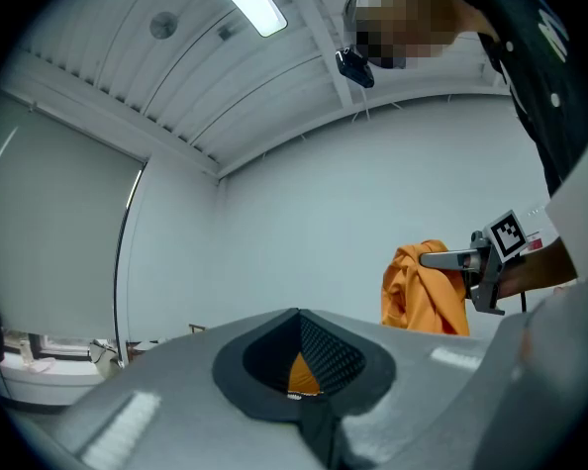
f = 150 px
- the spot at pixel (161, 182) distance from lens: 1.261 m.
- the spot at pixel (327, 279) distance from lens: 1.074 m.
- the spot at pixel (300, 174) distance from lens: 1.419 m.
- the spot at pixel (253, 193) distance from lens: 1.675 m.
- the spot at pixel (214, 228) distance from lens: 1.798 m.
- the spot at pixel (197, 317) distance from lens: 1.353 m.
